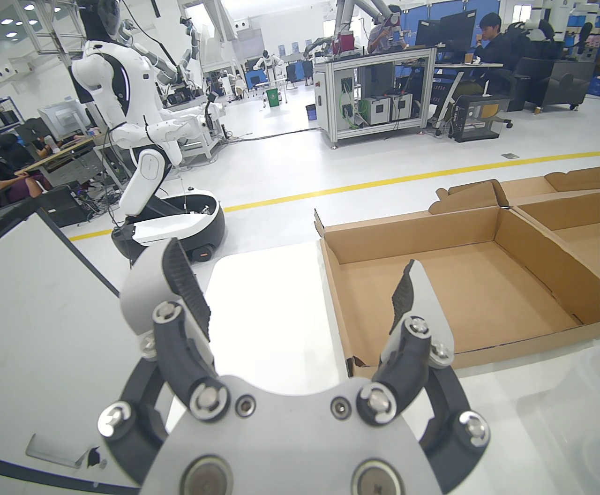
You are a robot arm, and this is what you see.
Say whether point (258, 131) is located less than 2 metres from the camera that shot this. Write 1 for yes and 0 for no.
0
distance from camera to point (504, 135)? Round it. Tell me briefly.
Looks like 2.4 metres.
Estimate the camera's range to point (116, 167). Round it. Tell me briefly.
About 3.2 metres.
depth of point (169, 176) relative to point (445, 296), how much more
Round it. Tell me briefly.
It's 2.9 metres deeper.
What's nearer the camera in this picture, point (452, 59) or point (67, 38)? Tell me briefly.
Point (452, 59) is the nearer one.
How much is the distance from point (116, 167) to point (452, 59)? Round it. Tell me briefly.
roughly 4.5 metres
